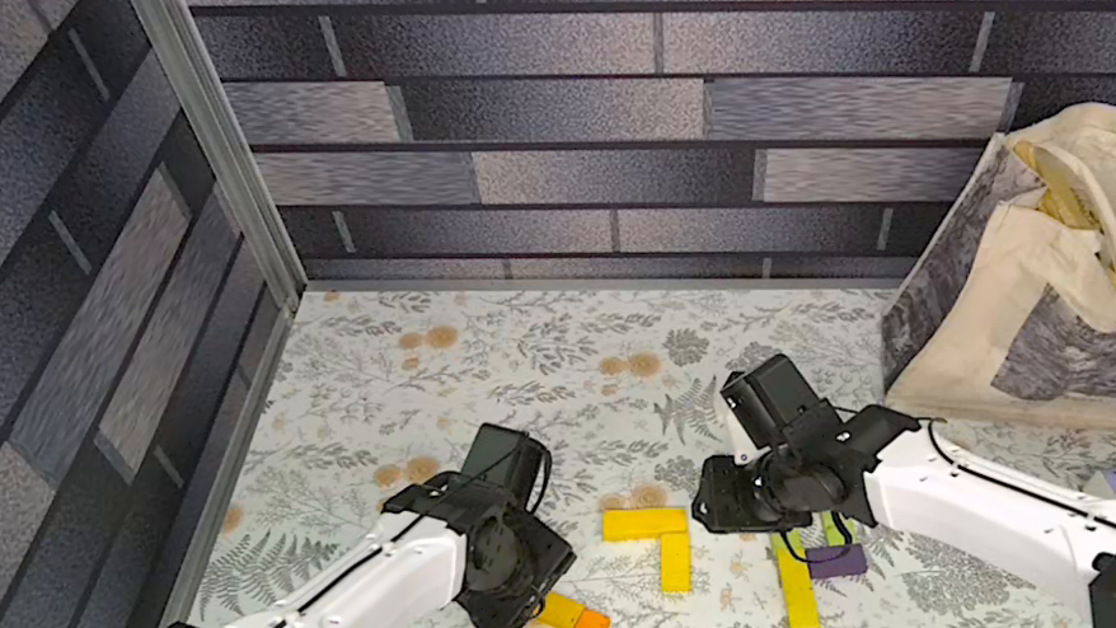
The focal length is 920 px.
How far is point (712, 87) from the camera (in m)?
1.055
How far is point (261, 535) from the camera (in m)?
0.996
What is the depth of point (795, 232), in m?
1.221
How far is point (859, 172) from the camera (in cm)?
114.5
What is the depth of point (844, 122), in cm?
109.4
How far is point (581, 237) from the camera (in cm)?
122.3
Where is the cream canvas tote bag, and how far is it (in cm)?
(1093, 267), 87.4 cm
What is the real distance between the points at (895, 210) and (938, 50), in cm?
22.7
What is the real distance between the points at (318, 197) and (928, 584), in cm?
87.2
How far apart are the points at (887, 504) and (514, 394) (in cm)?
60.4
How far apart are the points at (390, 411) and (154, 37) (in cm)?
46.9
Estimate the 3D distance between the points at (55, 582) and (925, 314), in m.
0.934
